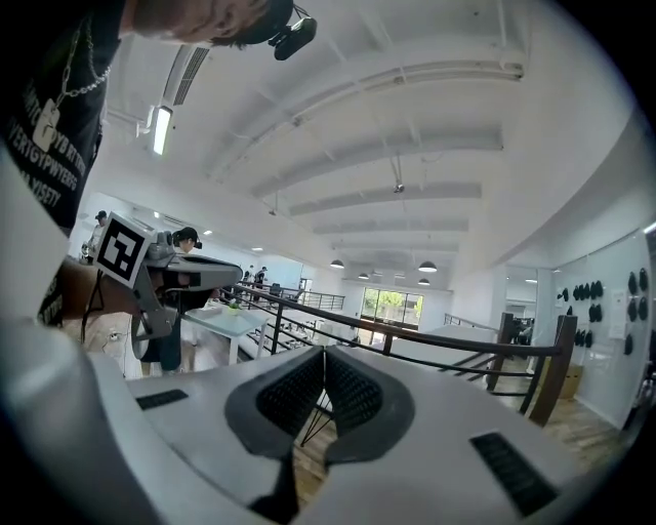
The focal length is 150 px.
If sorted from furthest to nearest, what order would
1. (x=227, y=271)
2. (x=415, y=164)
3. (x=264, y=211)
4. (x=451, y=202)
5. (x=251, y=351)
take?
(x=264, y=211) → (x=451, y=202) → (x=415, y=164) → (x=251, y=351) → (x=227, y=271)

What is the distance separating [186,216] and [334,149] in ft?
12.908

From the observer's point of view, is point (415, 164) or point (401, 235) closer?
point (415, 164)

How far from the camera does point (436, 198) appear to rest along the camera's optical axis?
2903 mm

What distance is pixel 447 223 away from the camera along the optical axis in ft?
12.720

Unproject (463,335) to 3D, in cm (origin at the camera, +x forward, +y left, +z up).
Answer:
(185.9, -214.1, -106.2)

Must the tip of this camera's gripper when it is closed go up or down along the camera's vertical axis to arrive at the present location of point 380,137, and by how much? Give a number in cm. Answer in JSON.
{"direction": "up", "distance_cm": 214.7}

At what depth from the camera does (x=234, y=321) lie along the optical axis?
142.1cm

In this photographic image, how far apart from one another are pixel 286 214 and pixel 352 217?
227.4 centimetres

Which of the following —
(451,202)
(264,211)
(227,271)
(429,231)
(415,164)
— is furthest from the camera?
(264,211)

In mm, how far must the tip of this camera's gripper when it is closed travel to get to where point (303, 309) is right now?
1714

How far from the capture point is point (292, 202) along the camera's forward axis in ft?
15.512

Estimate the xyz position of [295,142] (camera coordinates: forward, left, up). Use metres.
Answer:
(2.289, 0.561, 2.242)

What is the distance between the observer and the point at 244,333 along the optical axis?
1.257m

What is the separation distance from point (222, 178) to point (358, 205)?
359.8cm

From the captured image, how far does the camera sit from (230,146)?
7.057 ft

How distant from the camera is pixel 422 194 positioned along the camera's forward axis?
3.047 metres

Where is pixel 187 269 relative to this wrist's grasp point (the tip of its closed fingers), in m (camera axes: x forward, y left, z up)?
(0.052, 0.172, 0.052)

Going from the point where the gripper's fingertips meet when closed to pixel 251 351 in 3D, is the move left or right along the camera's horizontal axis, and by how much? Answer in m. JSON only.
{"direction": "left", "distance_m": 1.126}

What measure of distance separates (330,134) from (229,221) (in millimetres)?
3599

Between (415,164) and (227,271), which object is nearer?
(227,271)

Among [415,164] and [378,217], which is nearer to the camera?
[415,164]

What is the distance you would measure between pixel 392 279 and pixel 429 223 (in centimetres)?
290.4

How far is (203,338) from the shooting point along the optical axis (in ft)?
6.863

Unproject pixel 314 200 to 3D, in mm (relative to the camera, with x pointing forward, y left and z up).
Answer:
(4466, 399, 2048)

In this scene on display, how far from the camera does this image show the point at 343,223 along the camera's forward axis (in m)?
5.527

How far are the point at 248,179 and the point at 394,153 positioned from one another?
11.312 feet
